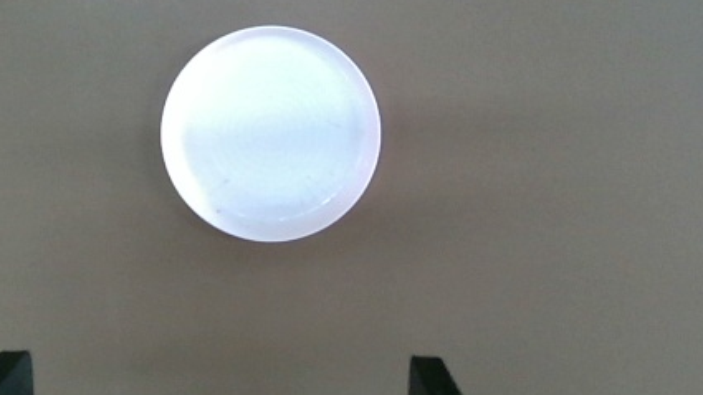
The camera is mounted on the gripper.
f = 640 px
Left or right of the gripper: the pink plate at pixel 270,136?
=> right
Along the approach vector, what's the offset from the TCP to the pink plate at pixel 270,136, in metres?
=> 0.394
